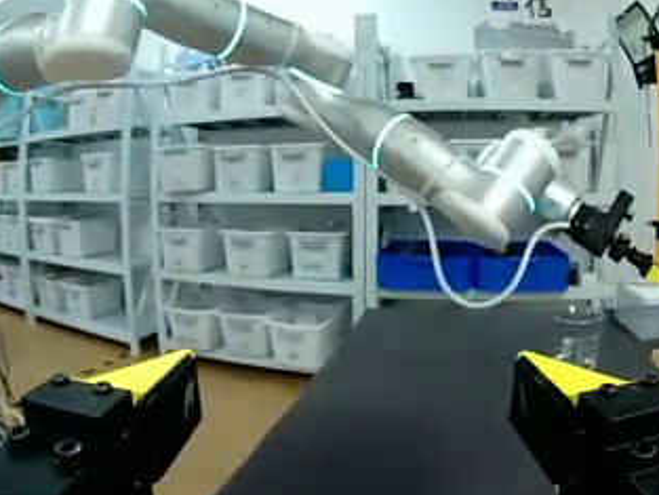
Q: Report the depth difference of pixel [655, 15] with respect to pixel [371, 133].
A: approximately 2.0 ft
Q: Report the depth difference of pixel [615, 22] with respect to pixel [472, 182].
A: approximately 3.5 ft
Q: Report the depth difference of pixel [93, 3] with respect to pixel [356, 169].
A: approximately -5.0 ft
